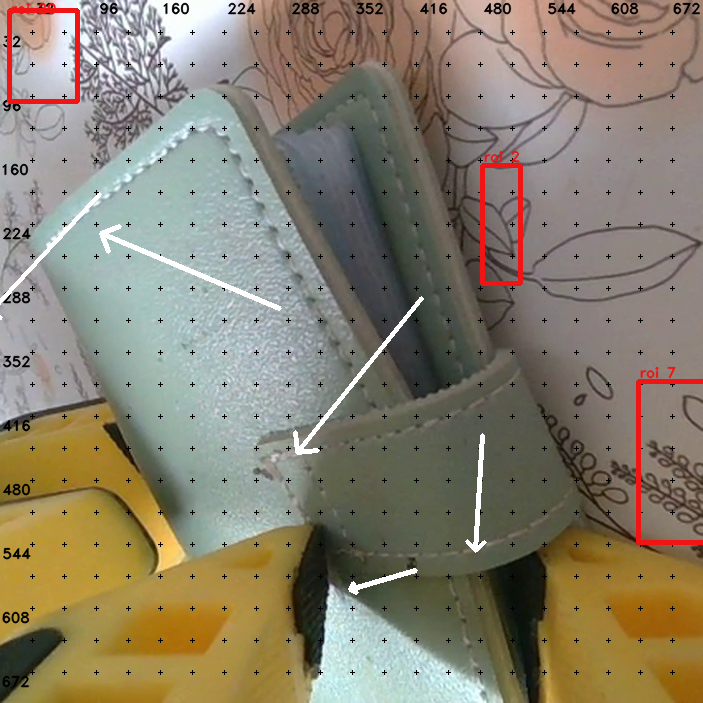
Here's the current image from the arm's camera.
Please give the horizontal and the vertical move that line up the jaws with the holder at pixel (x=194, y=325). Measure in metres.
Left by 0.031 m / up by 0.032 m.
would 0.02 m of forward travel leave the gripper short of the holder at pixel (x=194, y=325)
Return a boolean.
False
